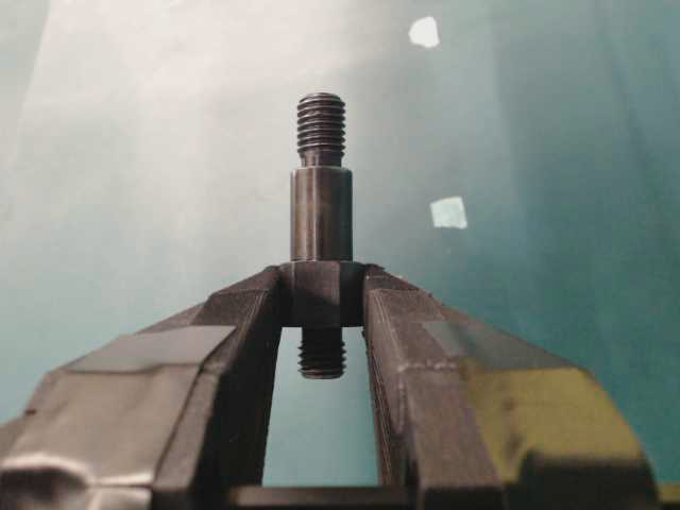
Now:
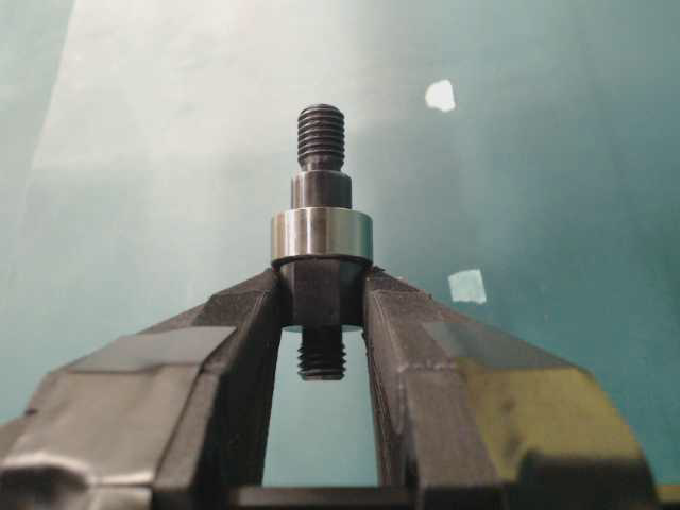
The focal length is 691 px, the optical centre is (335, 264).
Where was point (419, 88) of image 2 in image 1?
[403, 26]
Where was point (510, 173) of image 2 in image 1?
[491, 110]
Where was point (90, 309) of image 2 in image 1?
[85, 244]
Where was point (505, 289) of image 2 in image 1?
[483, 221]
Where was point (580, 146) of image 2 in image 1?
[559, 83]
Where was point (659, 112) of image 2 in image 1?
[636, 50]
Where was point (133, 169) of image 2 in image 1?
[124, 109]
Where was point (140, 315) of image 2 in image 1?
[133, 248]
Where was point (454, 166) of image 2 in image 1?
[437, 104]
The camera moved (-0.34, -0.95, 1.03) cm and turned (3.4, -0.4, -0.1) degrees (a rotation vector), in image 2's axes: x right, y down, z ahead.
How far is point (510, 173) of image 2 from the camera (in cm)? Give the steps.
Match in image 1: (491, 110)
Lens distortion: small
Corrected for the turn = (491, 110) rotated by (-3.4, 0.4, 0.1) degrees = (495, 153)
Shift in y = 153 - 173 = -20 px
Pixels from centre = 153 - 264 = -111 px
Depth = (focal length * move down - pixels from centre * move ahead) / shift = (691 * (-0.95) - (-111) * 1.03) / (-20) = (-656.45 - (-114.33)) / (-20) = -542.12 / (-20) = 27.1 cm
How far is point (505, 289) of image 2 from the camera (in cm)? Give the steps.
Match in image 1: (483, 221)
Lens distortion: small
Corrected for the turn = (483, 221) rotated by (-3.4, 0.4, 0.1) degrees = (488, 262)
Shift in y = 262 - 289 = -27 px
Pixels from centre = 262 - 264 = -2 px
Depth = (focal length * move down - pixels from centre * move ahead) / shift = (691 * (-0.95) - (-2) * 1.03) / (-27) = (-656.45 - (-2.06)) / (-27) = -654.39 / (-27) = 24.2 cm
